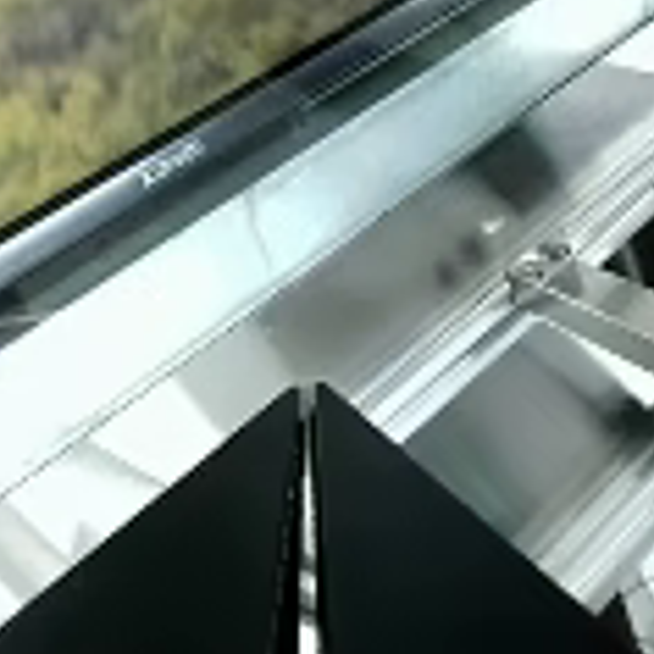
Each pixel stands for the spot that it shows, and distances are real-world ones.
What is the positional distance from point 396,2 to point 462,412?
17.0cm

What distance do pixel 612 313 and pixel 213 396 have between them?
0.485 ft

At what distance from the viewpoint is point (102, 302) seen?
0.433 metres

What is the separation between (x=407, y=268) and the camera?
20.76 inches

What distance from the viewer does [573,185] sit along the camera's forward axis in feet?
1.939

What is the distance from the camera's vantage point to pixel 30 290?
1.444ft

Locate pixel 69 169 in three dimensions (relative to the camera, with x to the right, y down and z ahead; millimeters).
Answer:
(-87, -53, 444)

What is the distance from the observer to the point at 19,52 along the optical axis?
16.62 inches

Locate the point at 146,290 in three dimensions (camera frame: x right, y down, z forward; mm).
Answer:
(-60, -12, 444)

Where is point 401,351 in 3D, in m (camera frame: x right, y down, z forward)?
(0.030, 0.010, 0.529)

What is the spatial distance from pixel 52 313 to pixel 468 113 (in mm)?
199

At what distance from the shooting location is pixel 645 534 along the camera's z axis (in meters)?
0.621

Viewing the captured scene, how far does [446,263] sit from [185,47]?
5.70 inches

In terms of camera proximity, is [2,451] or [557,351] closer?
[2,451]

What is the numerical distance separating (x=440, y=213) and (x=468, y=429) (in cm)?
9.1

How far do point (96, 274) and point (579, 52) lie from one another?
0.253 m

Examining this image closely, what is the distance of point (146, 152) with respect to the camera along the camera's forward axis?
462 millimetres

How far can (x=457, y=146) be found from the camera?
21.03 inches

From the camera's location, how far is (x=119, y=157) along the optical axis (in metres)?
0.457
